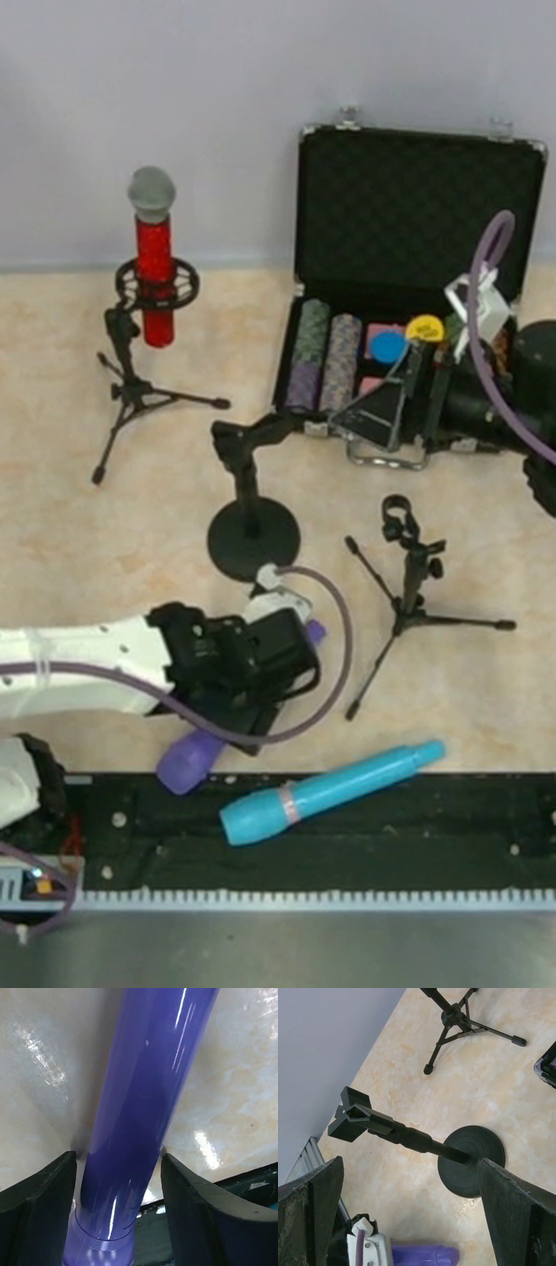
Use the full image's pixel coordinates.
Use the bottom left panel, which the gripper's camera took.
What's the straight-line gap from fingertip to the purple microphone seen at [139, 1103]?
Roughly 5 cm.
